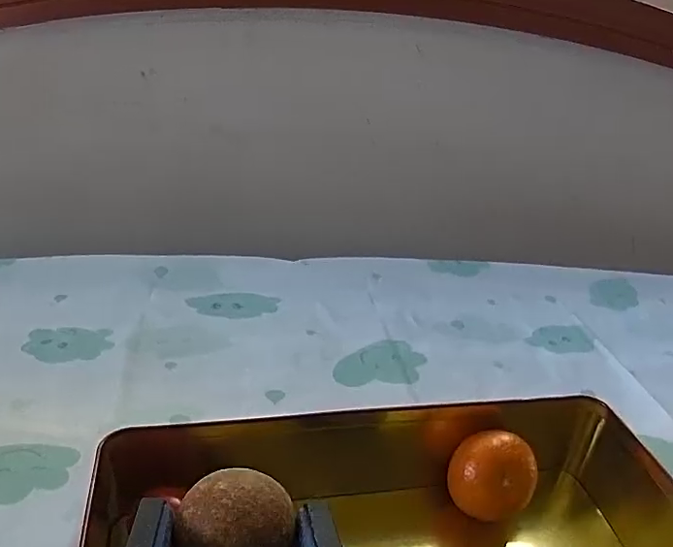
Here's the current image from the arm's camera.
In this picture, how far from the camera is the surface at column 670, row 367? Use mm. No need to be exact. roughly 410 mm
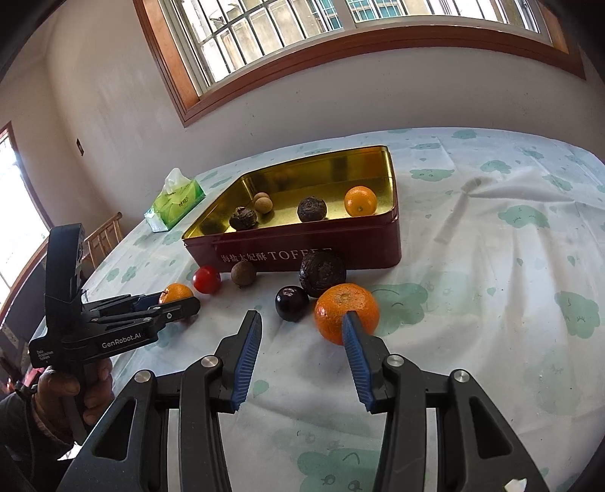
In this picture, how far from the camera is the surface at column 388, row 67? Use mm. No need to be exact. roughly 431 mm
